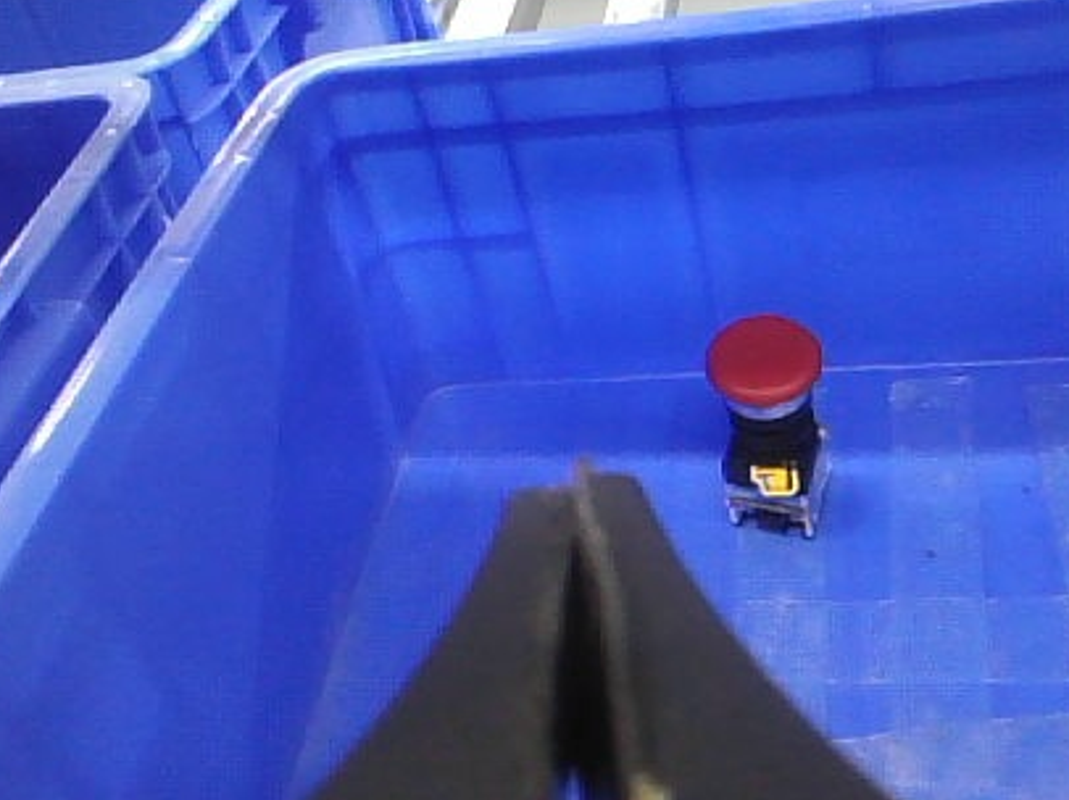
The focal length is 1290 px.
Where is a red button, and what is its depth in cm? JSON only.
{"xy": [764, 359], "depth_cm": 42.9}
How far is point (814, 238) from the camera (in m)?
0.481
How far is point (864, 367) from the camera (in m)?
0.516
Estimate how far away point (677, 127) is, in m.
0.461
